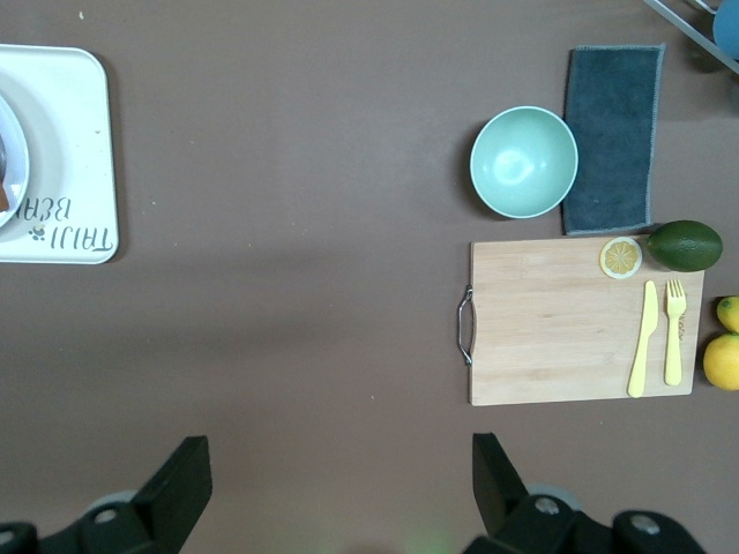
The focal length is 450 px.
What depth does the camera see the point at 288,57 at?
Roughly 55.2 cm
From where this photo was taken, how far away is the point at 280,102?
Roughly 56.2 cm
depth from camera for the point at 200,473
Roughly 14.1 cm
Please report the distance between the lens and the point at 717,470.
Roughly 68.3 cm
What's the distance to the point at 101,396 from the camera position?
Roughly 62.3 cm
